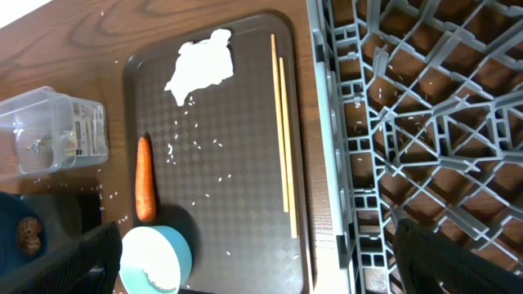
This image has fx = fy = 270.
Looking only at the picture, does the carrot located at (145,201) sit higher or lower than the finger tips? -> higher
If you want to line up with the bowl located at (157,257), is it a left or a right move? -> left
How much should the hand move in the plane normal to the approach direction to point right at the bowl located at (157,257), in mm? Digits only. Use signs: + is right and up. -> [-163, -265]
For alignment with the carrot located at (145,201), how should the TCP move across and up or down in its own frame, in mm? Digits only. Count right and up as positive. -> [-181, -184]
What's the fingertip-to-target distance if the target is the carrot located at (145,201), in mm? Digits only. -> 375
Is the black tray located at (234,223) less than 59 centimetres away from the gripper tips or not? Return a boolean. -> true
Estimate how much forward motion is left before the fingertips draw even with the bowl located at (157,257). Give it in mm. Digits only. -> 234
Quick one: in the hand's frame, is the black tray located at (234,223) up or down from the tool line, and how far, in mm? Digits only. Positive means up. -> -191
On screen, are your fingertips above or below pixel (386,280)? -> above
